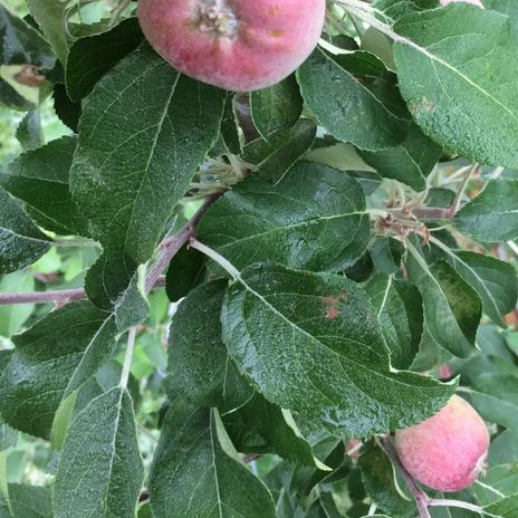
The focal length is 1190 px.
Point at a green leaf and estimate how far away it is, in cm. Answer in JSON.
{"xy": [322, 352], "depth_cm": 34.8}
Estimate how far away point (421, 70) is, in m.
0.347
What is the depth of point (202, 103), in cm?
33.0
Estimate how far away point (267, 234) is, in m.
0.377
